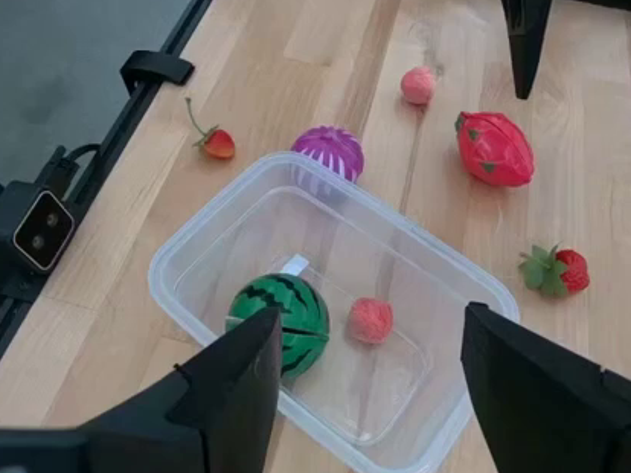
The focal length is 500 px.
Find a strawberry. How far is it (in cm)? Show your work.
Position in the image: (555, 269)
Edges: (554, 247), (554, 295)
Size in pixels = 295 - 247 = 48 px
True size ≈ 3.3 cm
Depth = focal length * true size / size in pixels = 500 * 3.3 / 48 = 34.4 cm
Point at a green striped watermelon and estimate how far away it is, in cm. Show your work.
Position in the image: (278, 290)
Edges: (244, 288), (322, 351)
Size in pixels = sqrt((322 - 244)^2 + (351 - 288)^2) = 100 px
True size ≈ 5.5 cm
Depth = focal length * true size / size in pixels = 500 * 5.5 / 100 = 27.5 cm
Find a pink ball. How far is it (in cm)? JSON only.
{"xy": [416, 80], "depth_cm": 41.5}
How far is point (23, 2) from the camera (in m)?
1.695
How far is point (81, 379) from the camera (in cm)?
30.1
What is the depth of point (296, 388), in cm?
30.4
